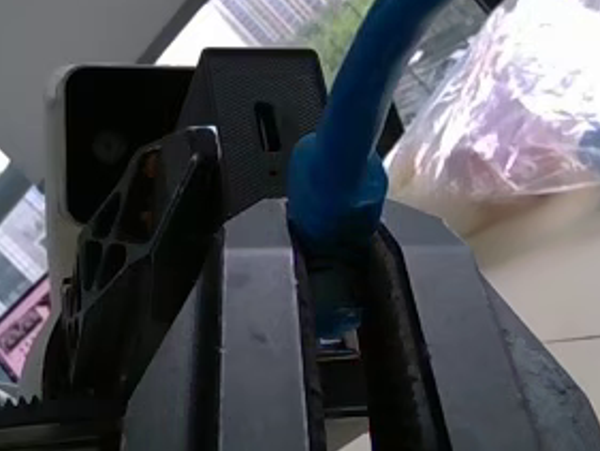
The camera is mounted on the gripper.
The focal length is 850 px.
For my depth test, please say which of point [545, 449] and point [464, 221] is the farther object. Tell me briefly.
For point [545, 449] versus point [464, 221], the deeper object is point [464, 221].
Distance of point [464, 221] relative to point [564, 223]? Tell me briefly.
Measured point to point, point [564, 223] and point [464, 221] are 11.2 cm apart.
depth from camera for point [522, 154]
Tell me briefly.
Along the camera's viewing axis, point [522, 154] is 55.2 cm out.
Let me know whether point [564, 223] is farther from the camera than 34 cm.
Yes
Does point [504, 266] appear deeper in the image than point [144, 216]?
Yes
